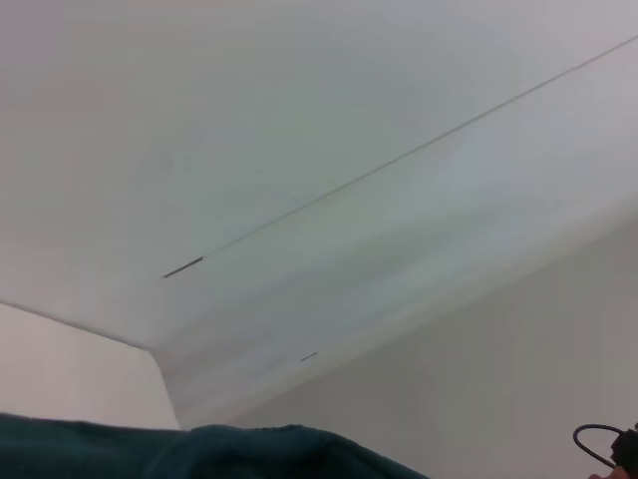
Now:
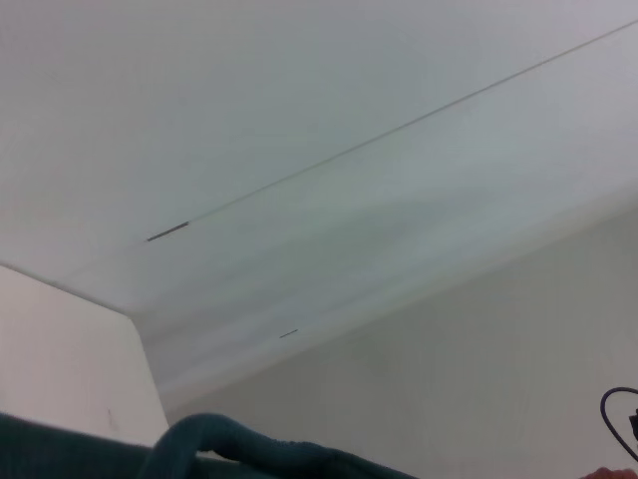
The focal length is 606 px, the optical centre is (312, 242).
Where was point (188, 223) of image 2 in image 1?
[203, 258]
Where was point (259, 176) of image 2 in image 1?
[267, 210]
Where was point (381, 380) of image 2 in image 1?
[402, 399]
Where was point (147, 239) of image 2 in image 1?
[161, 277]
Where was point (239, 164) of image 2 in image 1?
[247, 201]
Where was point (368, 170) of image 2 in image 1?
[374, 197]
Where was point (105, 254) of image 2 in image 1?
[122, 294]
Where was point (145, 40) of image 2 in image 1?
[150, 96]
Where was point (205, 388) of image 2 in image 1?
[227, 415]
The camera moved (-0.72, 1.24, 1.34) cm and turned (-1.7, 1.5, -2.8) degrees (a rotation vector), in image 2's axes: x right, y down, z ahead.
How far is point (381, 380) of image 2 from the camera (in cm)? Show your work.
Match in image 1: (402, 399)
Lens distortion: small
Without the rotation = (402, 399) rotated by (1.7, -1.5, 2.8) degrees = (378, 383)
Shift in x = 378 - 381 = -3 px, too small to triangulate
Estimated depth: about 152.2 cm
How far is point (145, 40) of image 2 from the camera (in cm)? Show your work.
Match in image 1: (150, 96)
Lens distortion: small
Without the rotation = (150, 96) rotated by (1.7, -1.5, 2.8) degrees = (139, 67)
Shift in y = 67 - 40 = 27 px
Pixels from centre = 67 - 242 = -175 px
Depth = (focal length * move down - pixels from centre * move ahead) / shift = (606 * 1.24 - (-175) * 1.34) / 27 = (751.44 - (-234.5)) / 27 = 985.94 / 27 = 36.5 cm
